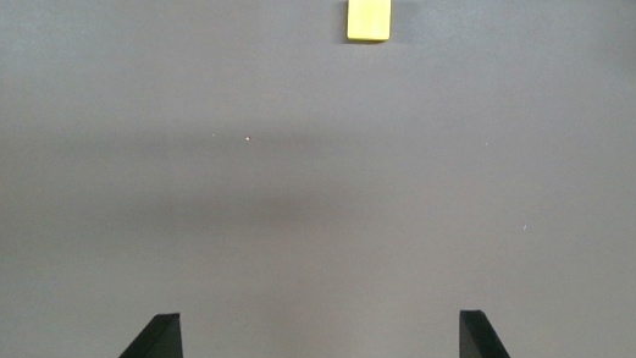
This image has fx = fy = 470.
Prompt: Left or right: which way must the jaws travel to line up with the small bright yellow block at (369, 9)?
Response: right

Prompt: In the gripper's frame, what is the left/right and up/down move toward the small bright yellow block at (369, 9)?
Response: right: 3.4 cm, then up: 17.5 cm

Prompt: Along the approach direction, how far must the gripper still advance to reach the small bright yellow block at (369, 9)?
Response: 40.5 cm

